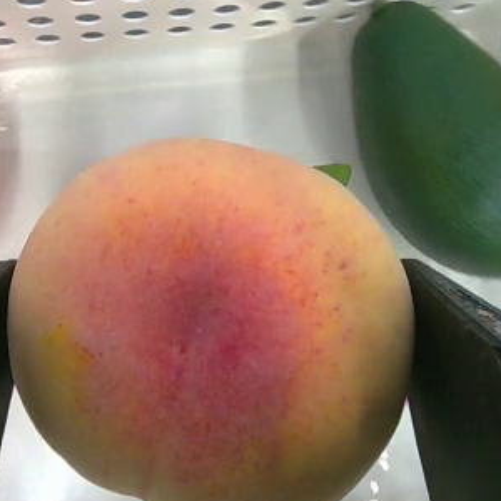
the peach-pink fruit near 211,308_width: 0.07 metres
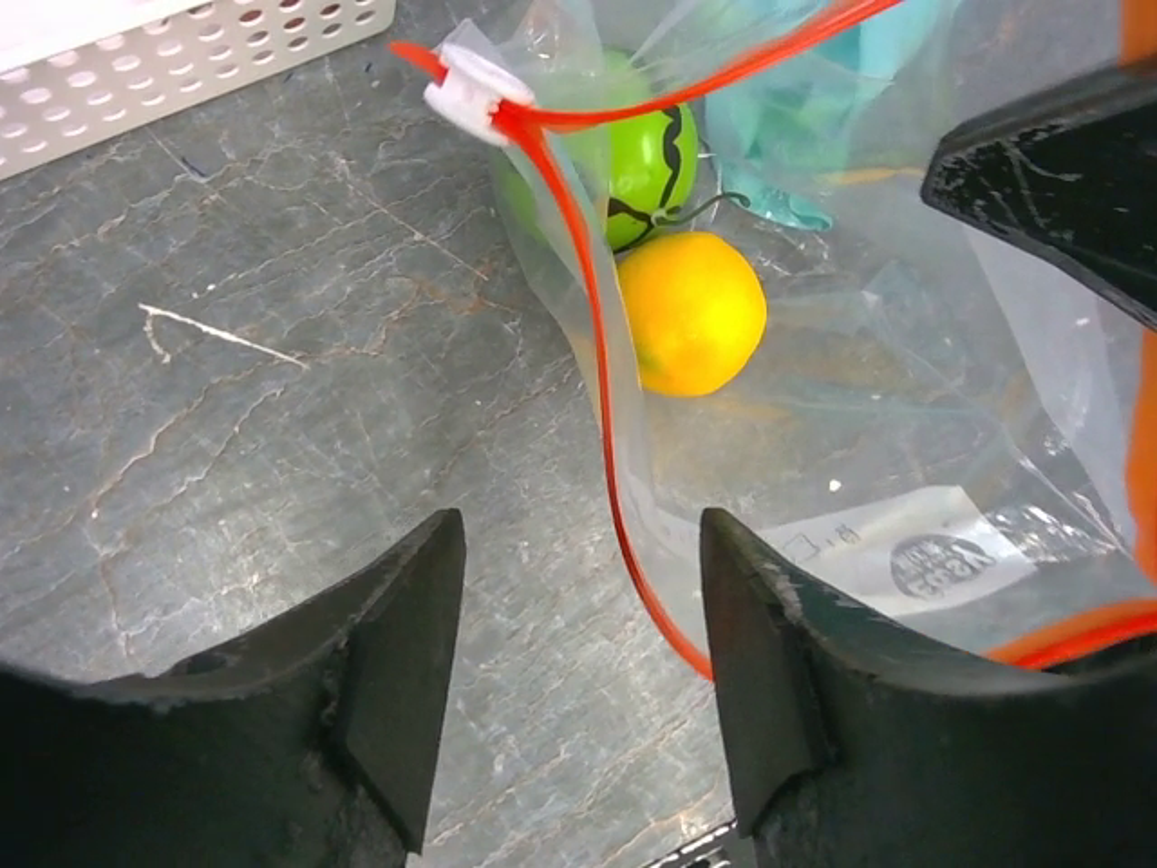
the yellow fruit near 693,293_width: 0.05 metres
